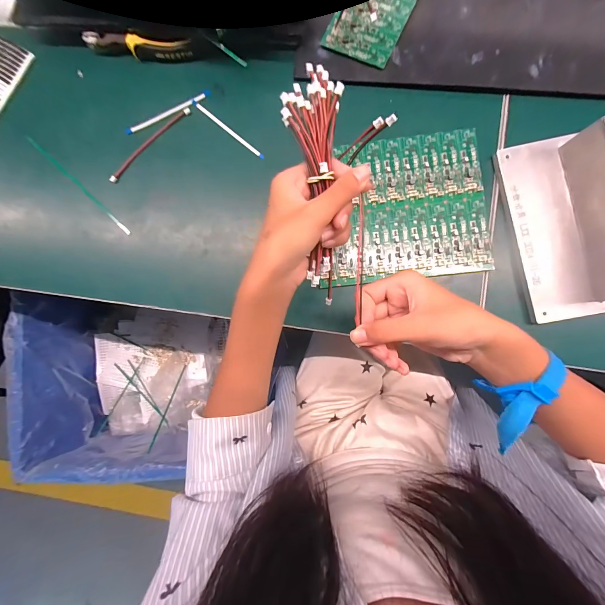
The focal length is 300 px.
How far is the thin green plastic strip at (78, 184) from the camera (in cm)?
38.5
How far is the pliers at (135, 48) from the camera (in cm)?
37.6
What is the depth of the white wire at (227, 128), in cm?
37.2
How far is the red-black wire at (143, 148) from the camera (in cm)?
37.8
